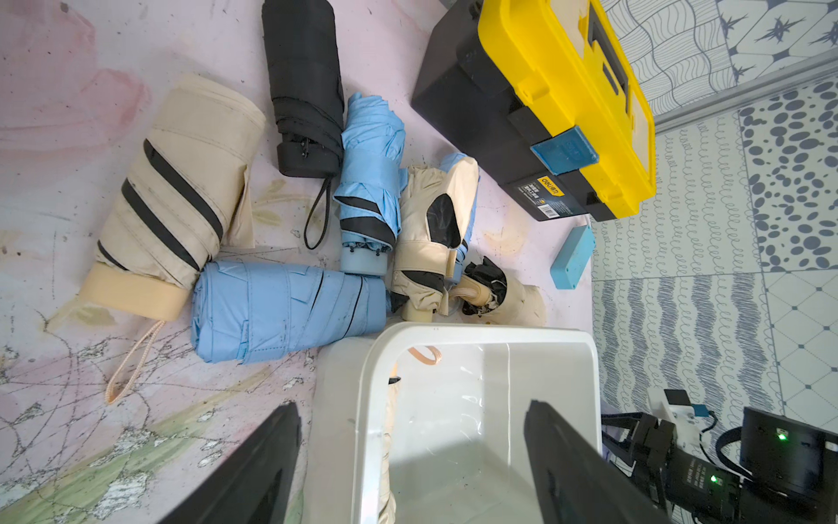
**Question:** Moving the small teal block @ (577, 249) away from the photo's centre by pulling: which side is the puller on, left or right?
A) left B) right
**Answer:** B) right

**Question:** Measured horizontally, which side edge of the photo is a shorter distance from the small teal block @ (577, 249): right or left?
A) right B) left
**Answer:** A) right

